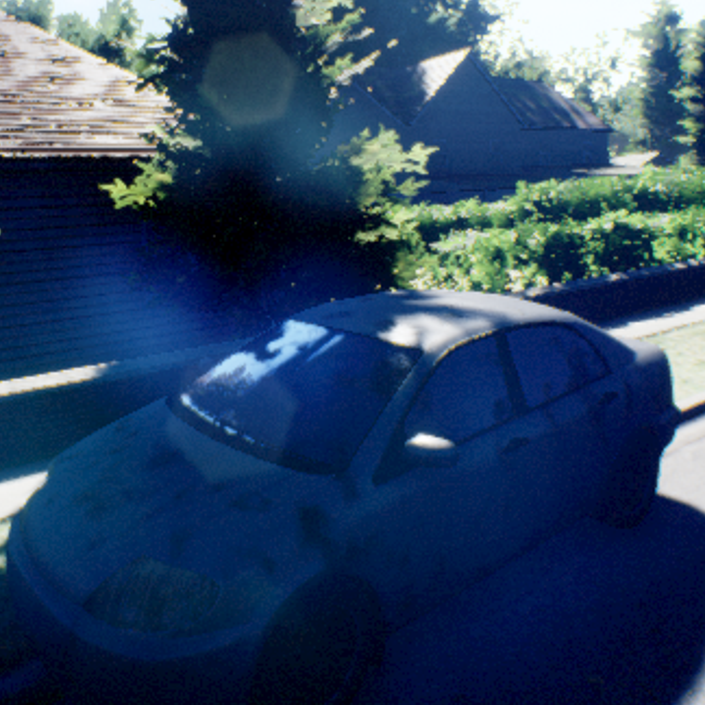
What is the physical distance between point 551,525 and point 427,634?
111cm

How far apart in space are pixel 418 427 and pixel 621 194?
2117 cm

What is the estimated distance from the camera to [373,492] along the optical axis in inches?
144

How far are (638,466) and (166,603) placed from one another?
3.76 meters

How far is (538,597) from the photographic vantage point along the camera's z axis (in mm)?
4698

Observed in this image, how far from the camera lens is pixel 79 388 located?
23.2 ft

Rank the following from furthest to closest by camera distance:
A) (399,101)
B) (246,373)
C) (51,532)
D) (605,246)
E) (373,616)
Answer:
(399,101), (605,246), (246,373), (373,616), (51,532)

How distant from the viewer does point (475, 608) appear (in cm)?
458

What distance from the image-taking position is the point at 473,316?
4.75 metres

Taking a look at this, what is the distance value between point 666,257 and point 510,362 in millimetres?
13643

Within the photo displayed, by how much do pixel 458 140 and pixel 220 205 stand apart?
3305 centimetres

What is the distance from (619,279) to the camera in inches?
544

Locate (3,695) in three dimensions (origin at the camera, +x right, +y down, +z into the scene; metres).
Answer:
(-1.73, 1.66, 3.55)

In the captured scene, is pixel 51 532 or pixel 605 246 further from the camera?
pixel 605 246

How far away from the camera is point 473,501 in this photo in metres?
4.14

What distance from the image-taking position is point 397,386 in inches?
159

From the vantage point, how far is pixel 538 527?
474 centimetres

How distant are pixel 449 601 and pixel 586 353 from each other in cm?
188

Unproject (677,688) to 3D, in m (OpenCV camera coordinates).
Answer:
(1.48, 1.52, 3.93)

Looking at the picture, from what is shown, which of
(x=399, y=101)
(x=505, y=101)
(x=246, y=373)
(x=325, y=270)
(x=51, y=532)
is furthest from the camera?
(x=505, y=101)

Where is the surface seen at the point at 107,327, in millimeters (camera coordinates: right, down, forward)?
(-4117, -421, 11318)

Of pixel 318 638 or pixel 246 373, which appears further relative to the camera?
pixel 246 373
